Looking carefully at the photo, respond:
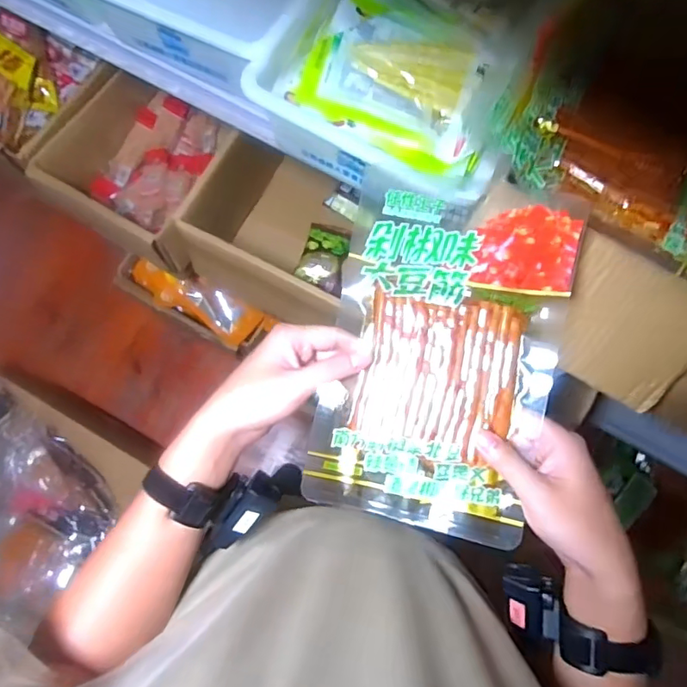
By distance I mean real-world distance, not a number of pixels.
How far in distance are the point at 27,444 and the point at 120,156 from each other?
25.53 inches

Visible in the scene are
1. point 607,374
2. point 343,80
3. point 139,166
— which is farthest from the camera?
point 139,166

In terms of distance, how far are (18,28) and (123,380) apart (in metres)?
0.91

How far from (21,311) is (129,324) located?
33.2 centimetres

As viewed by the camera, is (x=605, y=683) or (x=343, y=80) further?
(x=343, y=80)

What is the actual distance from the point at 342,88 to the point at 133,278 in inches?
30.94

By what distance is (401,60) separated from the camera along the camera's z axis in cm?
60.6

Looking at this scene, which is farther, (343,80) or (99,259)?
(99,259)

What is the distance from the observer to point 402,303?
1.419 ft

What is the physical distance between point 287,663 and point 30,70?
1085 mm

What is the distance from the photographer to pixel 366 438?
1.411 feet

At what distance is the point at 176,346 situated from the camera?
5.245 feet

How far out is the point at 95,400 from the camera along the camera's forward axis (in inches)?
59.98

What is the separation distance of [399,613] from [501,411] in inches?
6.56

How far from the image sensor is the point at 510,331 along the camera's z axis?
1.375 feet

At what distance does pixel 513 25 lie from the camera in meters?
0.59

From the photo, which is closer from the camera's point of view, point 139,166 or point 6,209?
point 139,166

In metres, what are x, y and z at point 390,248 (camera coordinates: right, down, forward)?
(0.038, -0.078, 0.432)

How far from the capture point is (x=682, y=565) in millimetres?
1016

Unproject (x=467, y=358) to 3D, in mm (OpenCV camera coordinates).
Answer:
(98, 12, 424)

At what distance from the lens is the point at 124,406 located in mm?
1526

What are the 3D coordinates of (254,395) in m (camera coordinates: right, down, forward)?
(-0.070, 0.041, 0.416)

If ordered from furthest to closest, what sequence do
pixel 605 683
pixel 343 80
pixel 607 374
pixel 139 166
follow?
1. pixel 139 166
2. pixel 343 80
3. pixel 607 374
4. pixel 605 683
